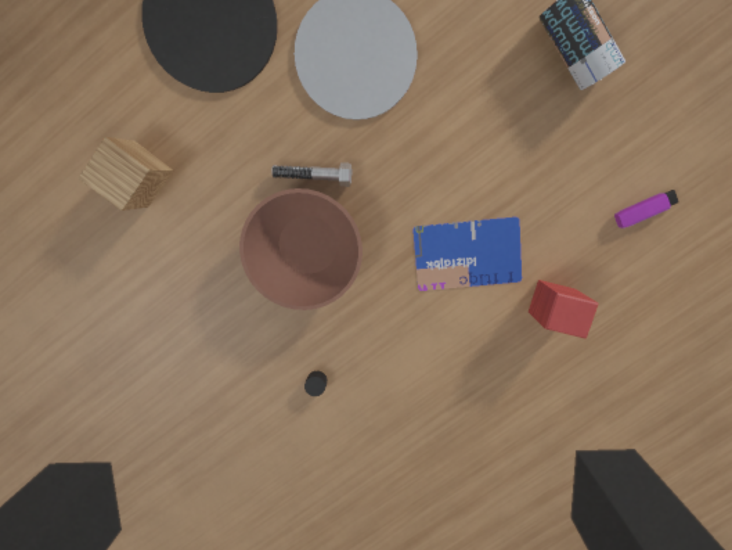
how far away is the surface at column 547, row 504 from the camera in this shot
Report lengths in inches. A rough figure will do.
16
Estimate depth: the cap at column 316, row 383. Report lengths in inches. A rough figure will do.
15
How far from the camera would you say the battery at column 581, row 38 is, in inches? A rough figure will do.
11
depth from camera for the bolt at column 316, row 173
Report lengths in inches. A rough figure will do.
13
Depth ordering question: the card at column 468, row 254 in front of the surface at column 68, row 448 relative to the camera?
yes
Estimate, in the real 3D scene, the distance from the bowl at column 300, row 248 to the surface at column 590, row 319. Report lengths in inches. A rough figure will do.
9
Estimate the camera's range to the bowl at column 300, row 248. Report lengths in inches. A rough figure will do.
14
